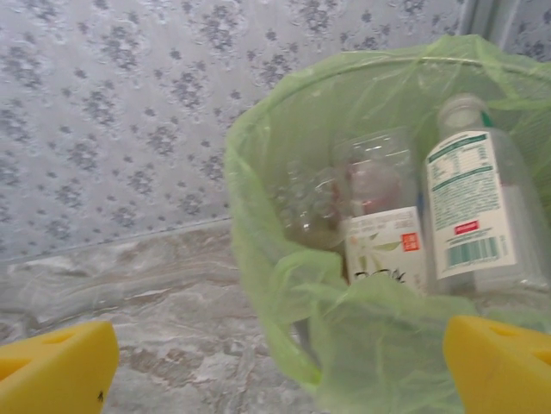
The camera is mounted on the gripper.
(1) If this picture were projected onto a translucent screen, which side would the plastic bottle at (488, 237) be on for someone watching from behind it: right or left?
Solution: left
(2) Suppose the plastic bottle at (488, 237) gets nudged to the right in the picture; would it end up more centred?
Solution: no
